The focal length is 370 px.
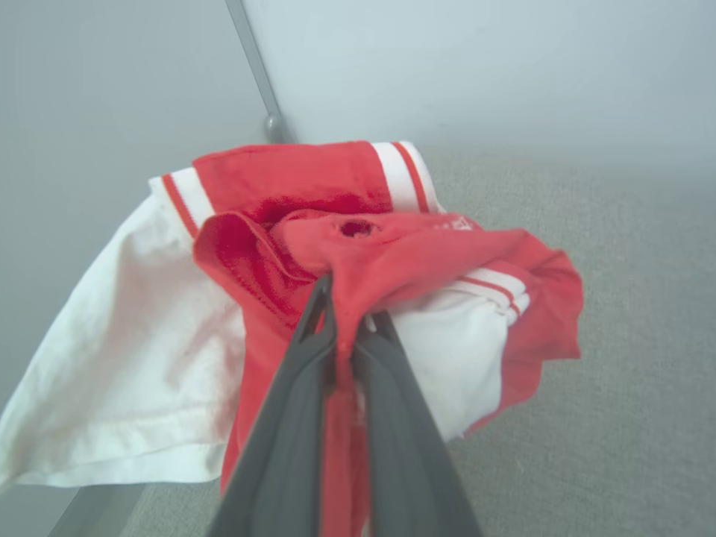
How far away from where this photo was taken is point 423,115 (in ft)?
1.803

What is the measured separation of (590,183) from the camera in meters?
0.338

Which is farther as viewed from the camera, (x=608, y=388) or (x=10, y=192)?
(x=10, y=192)

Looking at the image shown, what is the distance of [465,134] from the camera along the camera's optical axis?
0.540 m

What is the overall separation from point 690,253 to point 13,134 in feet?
1.939

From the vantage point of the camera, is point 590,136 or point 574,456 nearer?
point 574,456

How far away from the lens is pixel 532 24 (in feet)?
1.274

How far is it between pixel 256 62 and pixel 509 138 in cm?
40.0

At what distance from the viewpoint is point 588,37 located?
37.2 centimetres

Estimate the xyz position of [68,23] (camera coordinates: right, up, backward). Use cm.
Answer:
(-27.5, 23.2, -32.4)

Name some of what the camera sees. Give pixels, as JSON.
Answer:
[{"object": "bunched garment", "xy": [425, 262]}]

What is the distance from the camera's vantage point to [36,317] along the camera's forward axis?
0.381 m

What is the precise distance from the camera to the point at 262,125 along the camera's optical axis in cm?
61.2

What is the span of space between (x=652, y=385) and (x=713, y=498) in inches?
2.51

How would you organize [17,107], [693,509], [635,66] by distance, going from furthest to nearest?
[635,66], [17,107], [693,509]

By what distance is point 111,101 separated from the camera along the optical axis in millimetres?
384

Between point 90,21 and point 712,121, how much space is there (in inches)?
26.18

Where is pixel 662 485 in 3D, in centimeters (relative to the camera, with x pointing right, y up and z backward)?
(16.8, -12.0, -19.2)
